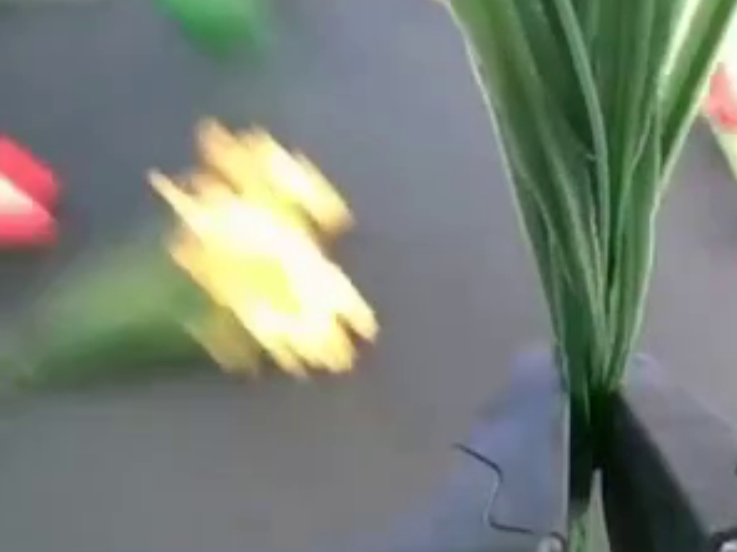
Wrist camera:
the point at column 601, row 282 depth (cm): 9.2
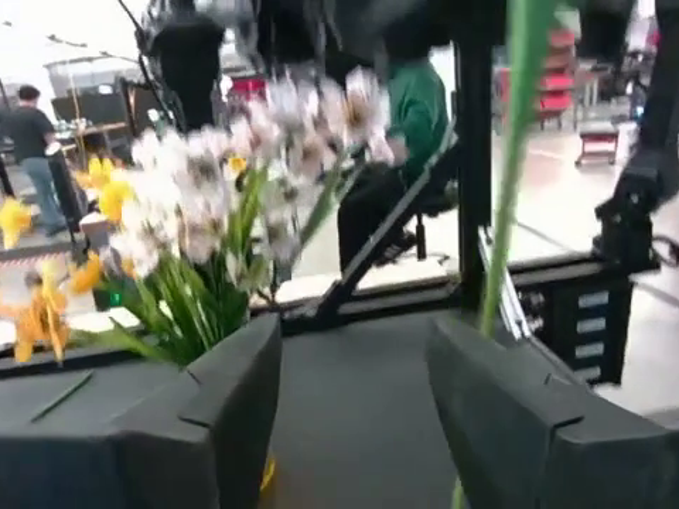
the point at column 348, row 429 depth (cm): 44.6
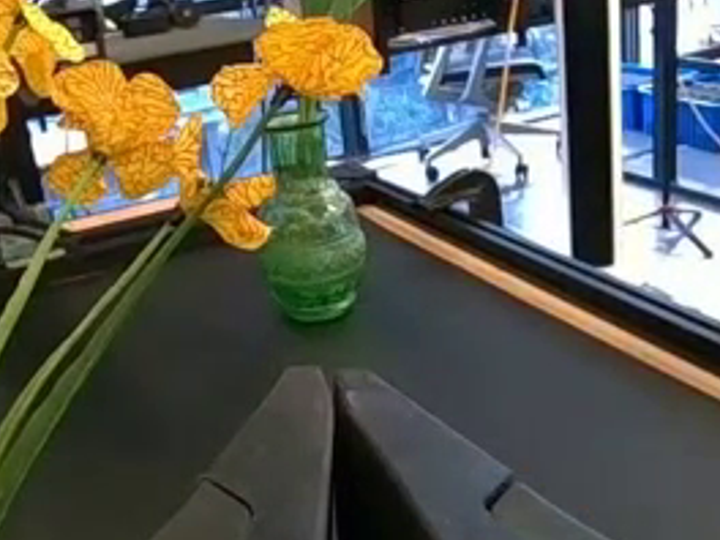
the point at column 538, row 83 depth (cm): 399.5
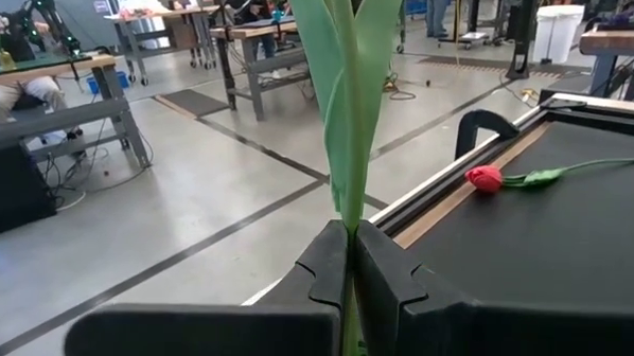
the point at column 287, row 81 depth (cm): 377.8
